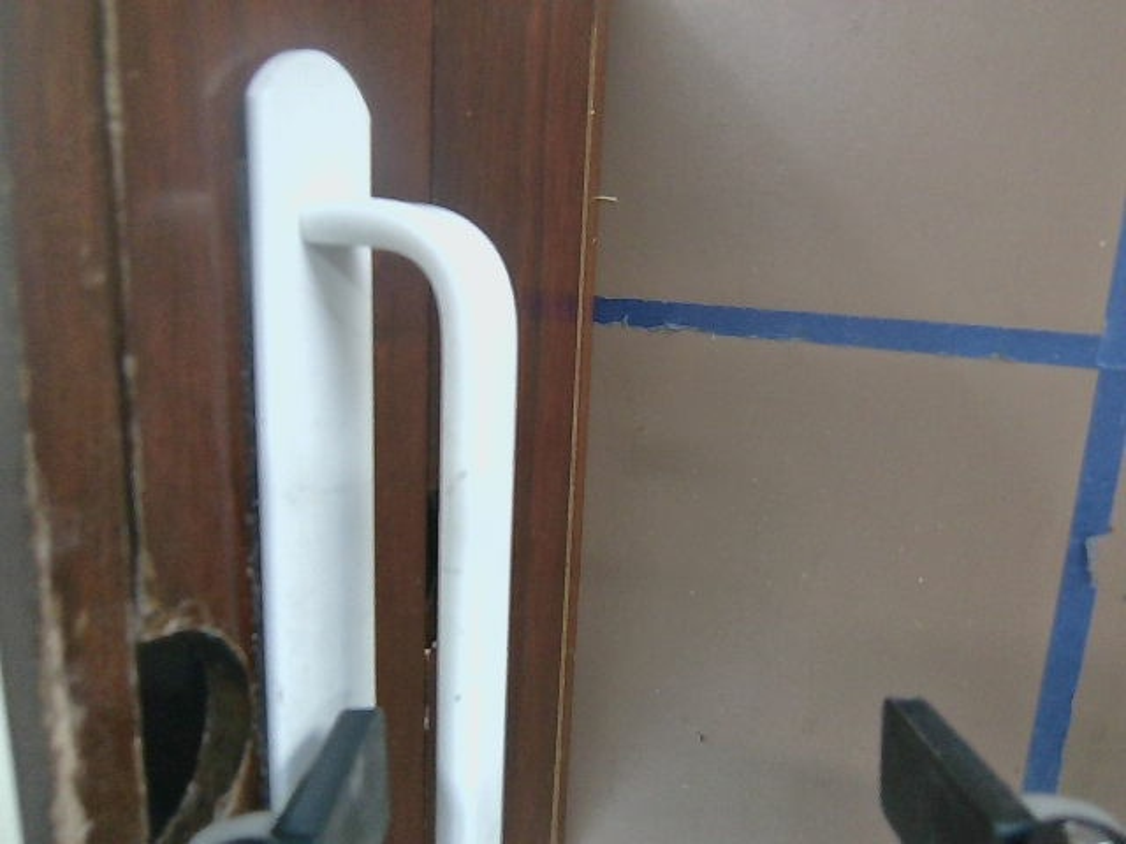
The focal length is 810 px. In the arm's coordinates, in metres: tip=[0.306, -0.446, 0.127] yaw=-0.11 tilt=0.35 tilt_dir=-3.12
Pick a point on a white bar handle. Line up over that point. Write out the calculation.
White bar handle: at (314, 215)
Where the gripper would land: (729, 541)
Offset right in the image ≈ -0.037 m
Offset up in the image ≈ 0.096 m
Image right, in the arm's axes = (cos(yaw), sin(yaw)) = (cos(-0.11), sin(-0.11)) = (0.994, -0.110)
Image up, in the arm's axes = (-sin(yaw), cos(yaw)) = (0.110, 0.994)
Move = offset right · image right + offset up · image up = -0.037 · (0.994, -0.110) + 0.096 · (0.110, 0.994) = (-0.026, 0.099) m
New position = tip + move = (0.306, -0.446) + (-0.026, 0.099) = (0.280, -0.347) m
Length of the move = √((-0.026)² + 0.099²) = 0.102 m
Already lined up (within 0.02 m)? 0.102 ≥ 0.02, so no
